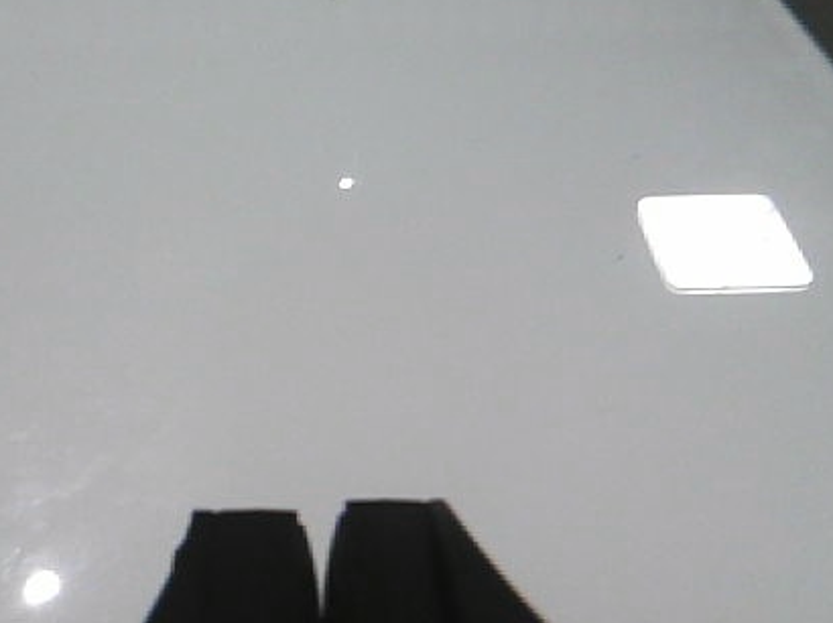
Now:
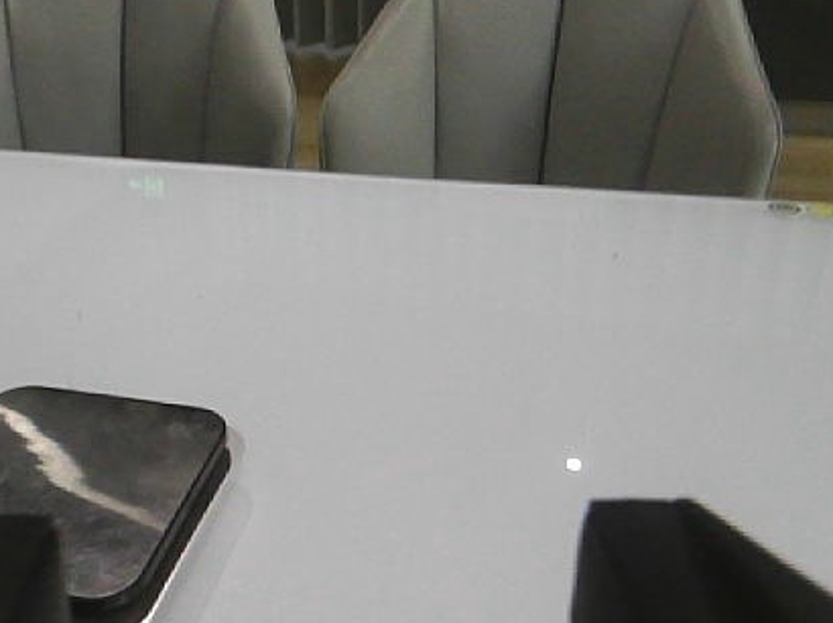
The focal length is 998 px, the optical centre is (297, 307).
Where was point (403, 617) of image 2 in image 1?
[147, 444]
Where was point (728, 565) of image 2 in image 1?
on the gripper
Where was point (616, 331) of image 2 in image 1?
[342, 80]
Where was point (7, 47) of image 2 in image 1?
out of view
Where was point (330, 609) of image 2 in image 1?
[66, 453]
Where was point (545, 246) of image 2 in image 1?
out of view
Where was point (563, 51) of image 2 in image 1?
out of view
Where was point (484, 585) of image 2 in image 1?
[229, 389]
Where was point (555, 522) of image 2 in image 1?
[296, 305]
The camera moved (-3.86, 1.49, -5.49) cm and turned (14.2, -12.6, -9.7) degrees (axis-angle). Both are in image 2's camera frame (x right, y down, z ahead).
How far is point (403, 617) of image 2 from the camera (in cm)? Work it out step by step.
Match in image 1: (147, 444)
Lens distortion: small
Corrected for the turn = (147, 444) rotated by (-14.2, 12.6, 9.7) degrees = (321, 696)
Parallax in x = 321 - 403 = -82 px
Pixels from centre = 321 - 297 = 24 px
Depth = (focal length * move right - pixels from centre * move ahead) / parallax = (998 * (-3.86) - 24 * (-5.49)) / (-82) = (-3852.28 - (-131.76)) / (-82) = -3720.52 / (-82) = 45.4 cm
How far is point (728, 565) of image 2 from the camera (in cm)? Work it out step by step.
Match in image 1: it moves with the camera, so can't triangulate
Estimated depth ~ 10.6 cm
